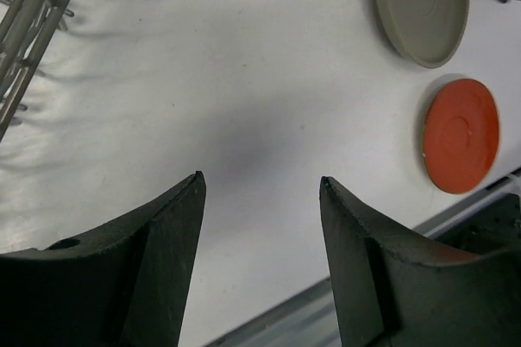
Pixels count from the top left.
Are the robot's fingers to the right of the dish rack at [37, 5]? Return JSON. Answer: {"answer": true}
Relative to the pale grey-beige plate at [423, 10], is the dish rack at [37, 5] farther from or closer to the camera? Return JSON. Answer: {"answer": "closer"}
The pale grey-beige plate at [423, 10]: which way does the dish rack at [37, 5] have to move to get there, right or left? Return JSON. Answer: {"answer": "right"}
